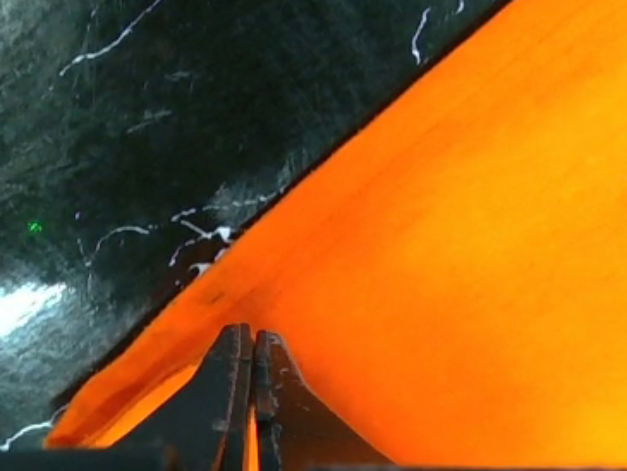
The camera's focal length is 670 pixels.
Which has the larger distance to the camera, pixel 356,36 or pixel 397,315?
=> pixel 397,315
Tell me the distance from the camera to pixel 519,9. Give it in m. Just the number.
=> 0.182
Range to pixel 162,95? Give it in m. Just the number.
=> 0.163
Quick one: depth of pixel 164,71? Give it in m. Just the number.
=> 0.161
Find the depth of pixel 81,138. Give it in m. Just the number.
=> 0.160
Work out how far pixel 450,238 is from the camera's viewpoint. Give it in m. Just the number.
=> 0.198
How far apart are pixel 356,36 and pixel 81,138 in real space, point to point? Give it in m. Just the number.
=> 0.073
